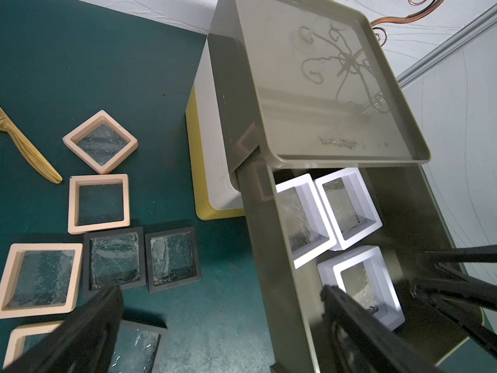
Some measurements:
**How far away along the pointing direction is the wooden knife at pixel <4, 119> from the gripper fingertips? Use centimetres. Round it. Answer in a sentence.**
Looking down the gripper's axis, the fingertips are behind the wooden knife at pixel <4, 119> by 22 cm.

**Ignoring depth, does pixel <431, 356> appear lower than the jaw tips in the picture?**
Yes.

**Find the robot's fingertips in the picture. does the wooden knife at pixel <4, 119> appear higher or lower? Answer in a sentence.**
The wooden knife at pixel <4, 119> is higher in the picture.

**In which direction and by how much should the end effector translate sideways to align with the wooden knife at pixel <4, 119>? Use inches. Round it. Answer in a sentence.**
Measured left/right from the fingertips, the wooden knife at pixel <4, 119> sits 11 in to the left.

